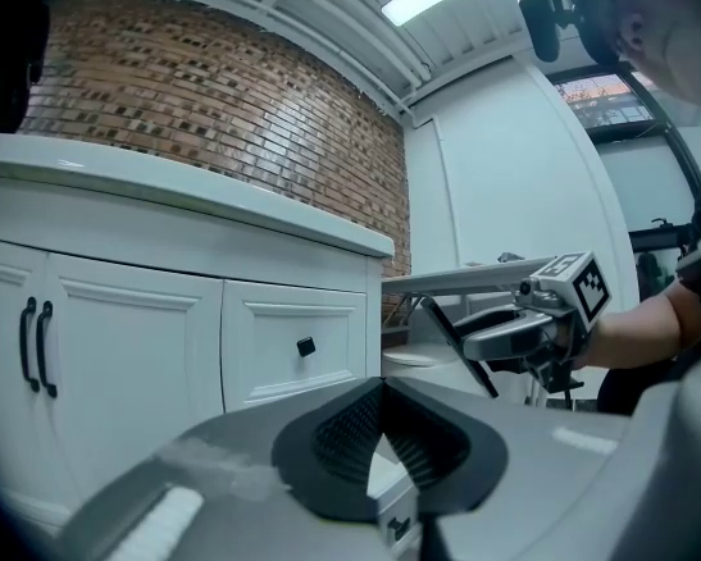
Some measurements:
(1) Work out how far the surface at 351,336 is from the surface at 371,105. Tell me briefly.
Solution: distance from the surface at 351,336 to the surface at 371,105 is roughly 182.8 centimetres
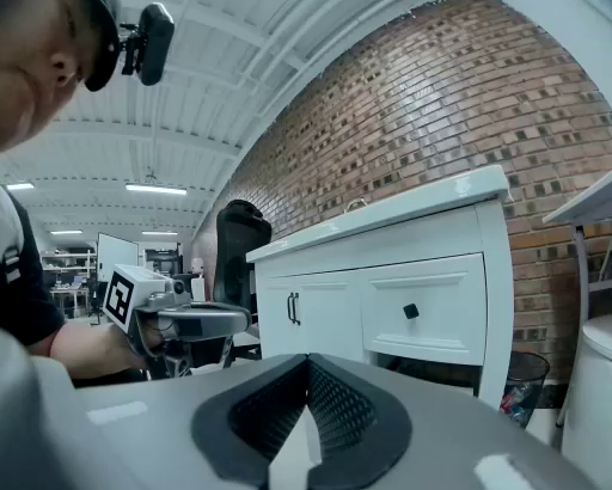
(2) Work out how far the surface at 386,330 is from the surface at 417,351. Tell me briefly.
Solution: distance from the surface at 386,330 to the surface at 417,351 is roughly 9.0 centimetres
